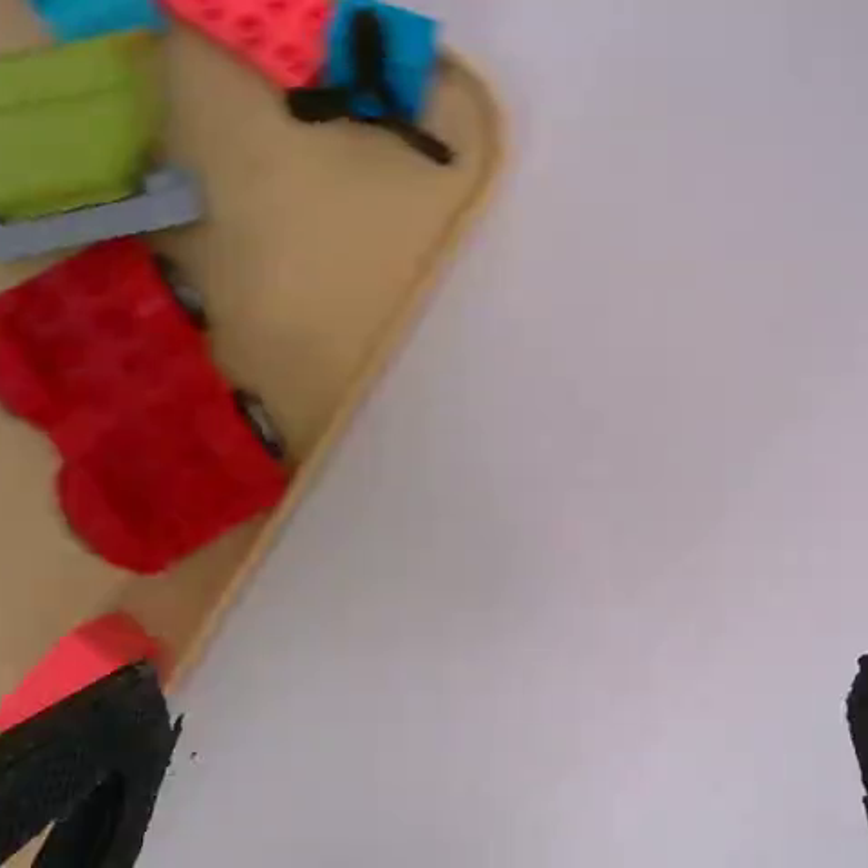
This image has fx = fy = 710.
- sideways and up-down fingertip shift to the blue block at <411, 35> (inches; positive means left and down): (1.2, -3.5)
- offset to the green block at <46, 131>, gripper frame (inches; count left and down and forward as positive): (4.7, -2.6, 4.9)
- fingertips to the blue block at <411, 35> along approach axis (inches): 6.9
